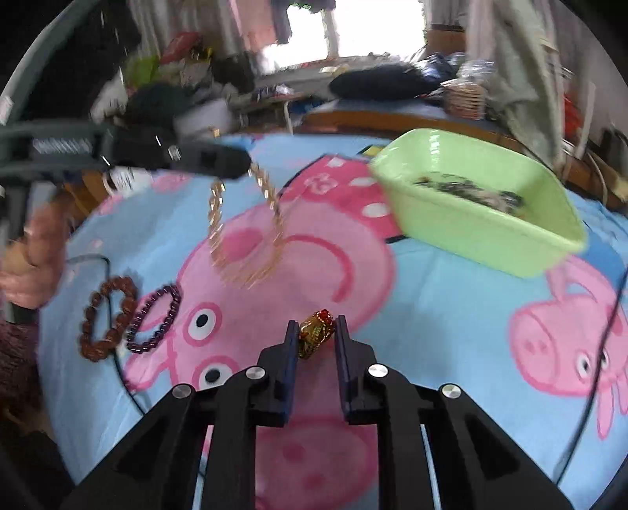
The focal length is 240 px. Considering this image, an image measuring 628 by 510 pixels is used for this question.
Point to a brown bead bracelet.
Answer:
[105, 318]

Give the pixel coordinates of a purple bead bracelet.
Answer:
[155,319]

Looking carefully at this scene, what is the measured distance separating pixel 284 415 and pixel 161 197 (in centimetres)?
40.1

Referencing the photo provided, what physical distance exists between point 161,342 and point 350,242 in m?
0.165

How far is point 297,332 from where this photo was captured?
0.107m

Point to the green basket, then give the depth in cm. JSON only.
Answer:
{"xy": [483, 227], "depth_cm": 12.2}

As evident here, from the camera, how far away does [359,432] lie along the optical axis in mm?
95

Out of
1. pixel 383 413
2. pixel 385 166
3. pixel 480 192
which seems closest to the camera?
pixel 383 413

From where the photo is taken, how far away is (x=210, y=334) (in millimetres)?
147

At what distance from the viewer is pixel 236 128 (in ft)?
5.254

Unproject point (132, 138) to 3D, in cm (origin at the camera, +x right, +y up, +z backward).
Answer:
(-6.5, 4.6, -5.7)

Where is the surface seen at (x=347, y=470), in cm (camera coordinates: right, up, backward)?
(1.5, -9.5, -8.2)

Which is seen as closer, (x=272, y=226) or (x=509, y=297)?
(x=509, y=297)

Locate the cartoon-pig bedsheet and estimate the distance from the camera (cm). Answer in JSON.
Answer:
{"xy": [451, 314], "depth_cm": 12.8}

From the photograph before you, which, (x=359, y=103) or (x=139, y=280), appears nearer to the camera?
(x=139, y=280)

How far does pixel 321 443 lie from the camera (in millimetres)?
94

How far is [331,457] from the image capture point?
3.46 inches

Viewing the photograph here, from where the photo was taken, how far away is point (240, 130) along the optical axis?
63.94 inches

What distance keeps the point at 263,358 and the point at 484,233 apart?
5.70 inches

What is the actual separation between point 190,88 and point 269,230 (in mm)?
2171

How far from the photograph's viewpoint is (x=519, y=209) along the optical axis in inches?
7.13
